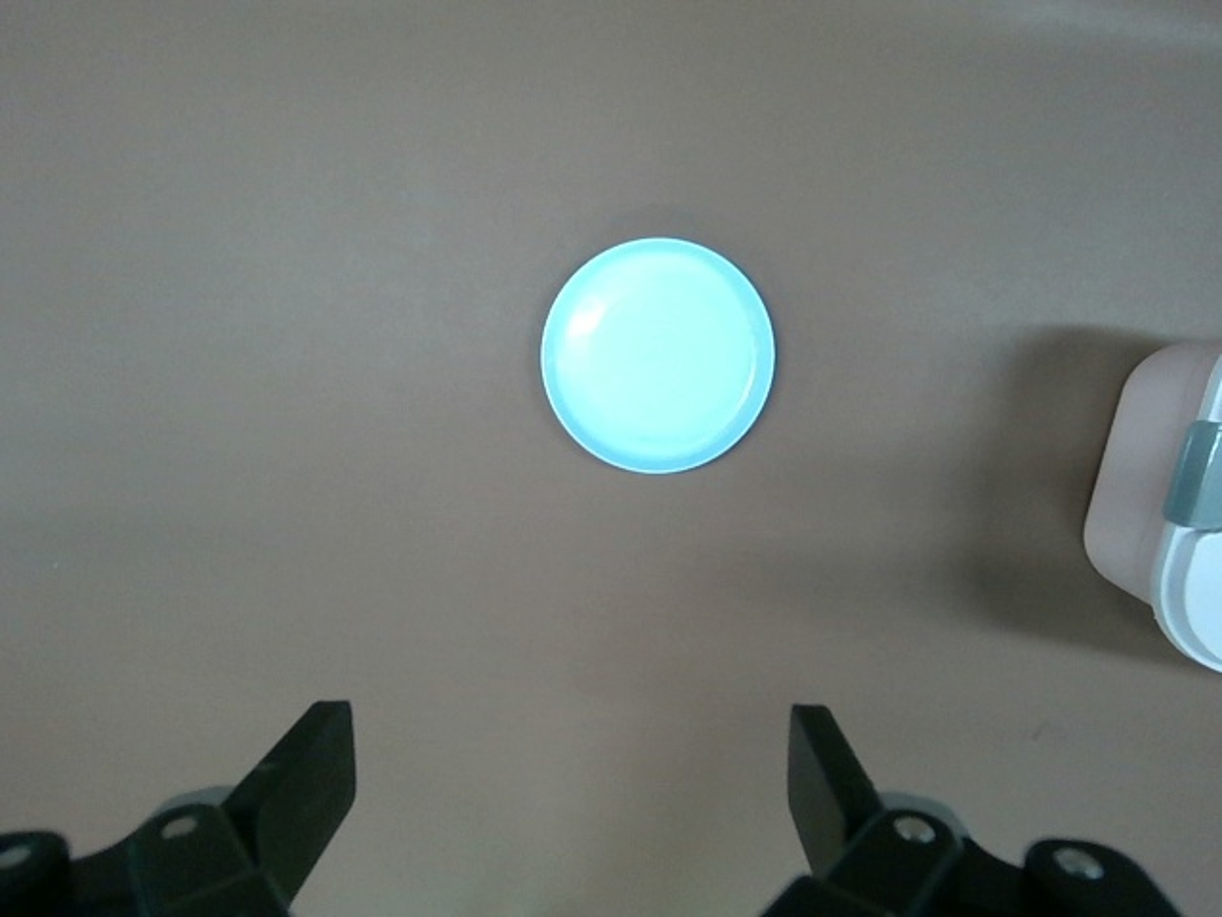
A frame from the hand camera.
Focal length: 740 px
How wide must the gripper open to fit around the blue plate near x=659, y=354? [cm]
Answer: Just about 18.6cm.
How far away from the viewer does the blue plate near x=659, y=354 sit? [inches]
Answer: Somewhere near 23.7in.
